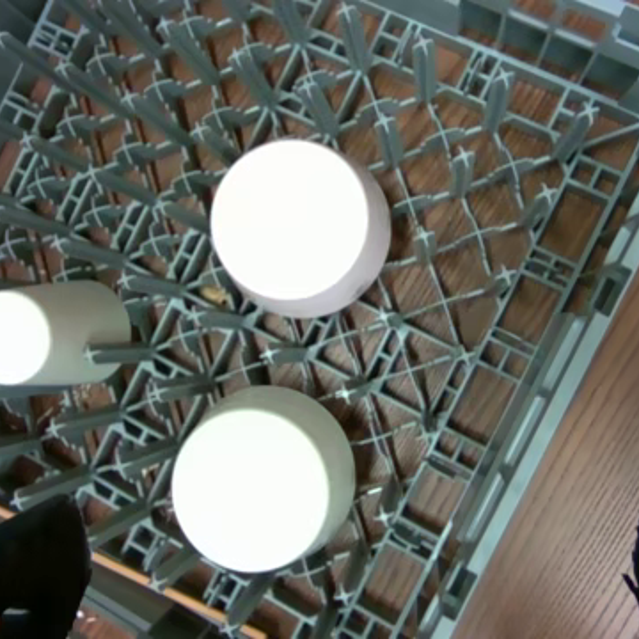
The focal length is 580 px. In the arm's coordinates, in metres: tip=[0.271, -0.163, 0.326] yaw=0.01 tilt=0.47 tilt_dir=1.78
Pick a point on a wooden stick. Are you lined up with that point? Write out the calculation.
Wooden stick: at (128, 574)
Where the gripper would land: (405, 378)
Error right in the picture ≈ -0.200 m
Error up in the picture ≈ -0.145 m
Picture right, in the arm's axes = (cos(yaw), sin(yaw)) = (cos(0.01), sin(0.01)) = (1.000, 0.010)
Picture up, in the arm's axes = (-sin(yaw), cos(yaw)) = (-0.010, 1.000)
Move = error right · picture right + error up · picture up = -0.200 · (1.000, 0.010) + (-0.145) · (-0.010, 1.000) = (-0.199, -0.147) m
Target = tip + move = (0.271, -0.163) + (-0.199, -0.147) = (0.072, -0.310) m
Distance to move = √((-0.199)² + (-0.147)²) = 0.247 m
Lined up (within 0.02 m)? 0.247 ≥ 0.02, so no
